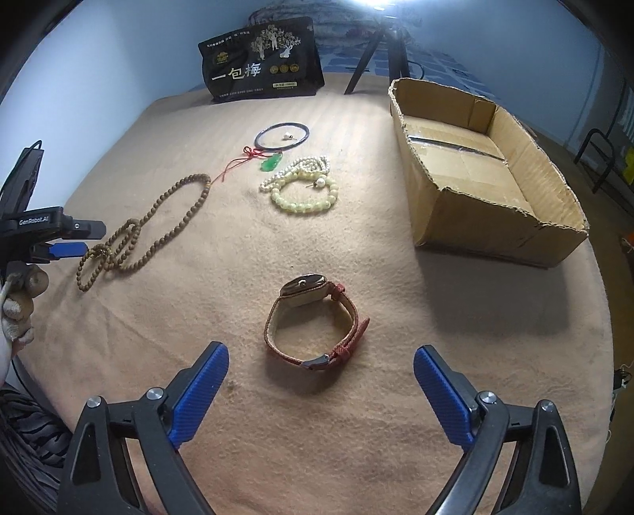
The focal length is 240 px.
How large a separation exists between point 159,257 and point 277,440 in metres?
0.188

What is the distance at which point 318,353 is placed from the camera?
0.150 meters

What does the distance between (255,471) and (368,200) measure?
0.230 metres

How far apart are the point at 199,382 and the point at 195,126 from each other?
436mm

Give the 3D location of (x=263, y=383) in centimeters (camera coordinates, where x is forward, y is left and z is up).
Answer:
(14.3, 3.6, -6.9)

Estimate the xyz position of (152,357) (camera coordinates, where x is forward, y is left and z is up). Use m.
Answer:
(0.153, 0.133, -0.066)

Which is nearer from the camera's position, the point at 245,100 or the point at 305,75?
the point at 305,75

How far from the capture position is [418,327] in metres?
0.153

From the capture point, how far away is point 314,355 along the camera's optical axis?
150mm

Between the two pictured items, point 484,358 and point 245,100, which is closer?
point 484,358

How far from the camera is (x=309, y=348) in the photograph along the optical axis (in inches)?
6.00

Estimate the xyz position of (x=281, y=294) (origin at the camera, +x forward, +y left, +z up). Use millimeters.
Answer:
(152, 24, -12)

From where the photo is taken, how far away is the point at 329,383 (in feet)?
0.462

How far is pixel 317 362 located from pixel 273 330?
0.040 m

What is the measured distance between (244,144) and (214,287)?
0.205 m

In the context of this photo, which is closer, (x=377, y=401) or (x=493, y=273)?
(x=377, y=401)

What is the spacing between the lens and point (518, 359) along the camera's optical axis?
0.430 feet

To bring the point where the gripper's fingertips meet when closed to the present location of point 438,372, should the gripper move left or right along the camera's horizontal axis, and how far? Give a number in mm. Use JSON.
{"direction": "right", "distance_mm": 47}

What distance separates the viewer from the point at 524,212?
0.354 feet

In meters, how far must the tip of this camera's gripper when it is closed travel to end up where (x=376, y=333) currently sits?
0.044

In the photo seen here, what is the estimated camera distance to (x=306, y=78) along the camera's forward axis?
1.067 feet

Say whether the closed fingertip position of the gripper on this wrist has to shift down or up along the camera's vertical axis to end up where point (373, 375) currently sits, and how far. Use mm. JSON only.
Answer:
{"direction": "down", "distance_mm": 26}

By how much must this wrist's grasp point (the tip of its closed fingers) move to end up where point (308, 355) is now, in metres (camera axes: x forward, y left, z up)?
(0.021, 0.008, -0.015)

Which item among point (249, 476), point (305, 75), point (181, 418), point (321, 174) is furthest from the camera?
point (305, 75)

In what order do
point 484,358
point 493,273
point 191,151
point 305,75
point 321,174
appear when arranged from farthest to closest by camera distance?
1. point 305,75
2. point 191,151
3. point 321,174
4. point 493,273
5. point 484,358

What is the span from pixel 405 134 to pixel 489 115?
0.803 feet

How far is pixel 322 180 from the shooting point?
0.216 meters
